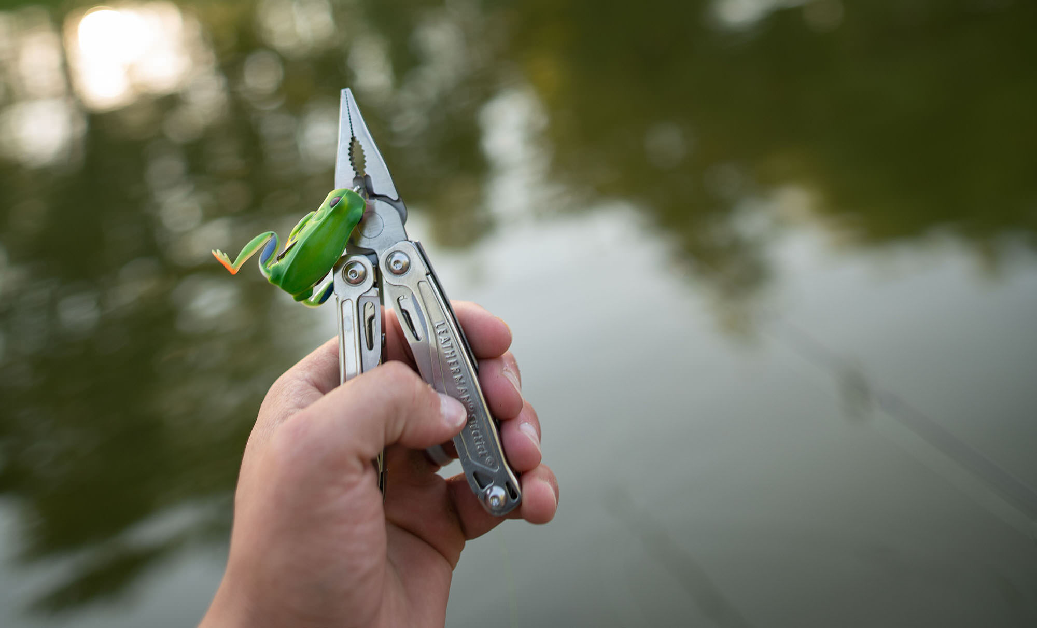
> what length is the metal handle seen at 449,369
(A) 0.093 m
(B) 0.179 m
(A)
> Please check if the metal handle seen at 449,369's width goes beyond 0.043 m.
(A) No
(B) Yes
(A)
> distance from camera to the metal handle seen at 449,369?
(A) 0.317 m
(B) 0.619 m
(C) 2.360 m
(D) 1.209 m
(A)
